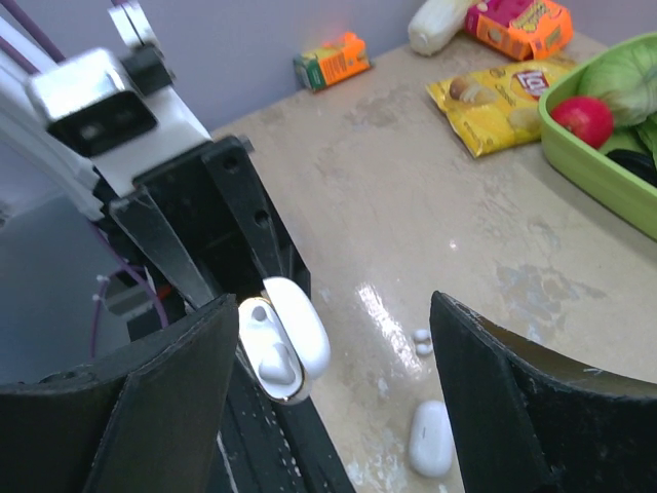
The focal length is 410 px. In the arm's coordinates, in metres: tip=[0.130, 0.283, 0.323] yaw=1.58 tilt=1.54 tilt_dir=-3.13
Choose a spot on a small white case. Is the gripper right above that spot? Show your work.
Small white case: pixel (430, 440)
Where the gripper would land: (388, 463)
Error right in the picture ~ 0.041 m
Error up in the picture ~ 0.014 m
Picture right, in the arm's axes = (cos(yaw), sin(yaw)) = (cos(1.58), sin(1.58)) = (-0.009, 1.000)
Picture up, in the arm's axes = (-sin(yaw), cos(yaw)) = (-1.000, -0.009)
Move = error right * picture right + error up * picture up = 0.041 * (-0.009, 1.000) + 0.014 * (-1.000, -0.009) = (-0.014, 0.041) m
Goal = tip + move = (0.130, 0.283) + (-0.014, 0.041) = (0.116, 0.324) m
Distance to move = sqrt((-0.014)**2 + 0.041**2) = 0.043 m
Lined up (within 0.02 m)? 0.043 >= 0.02, so no
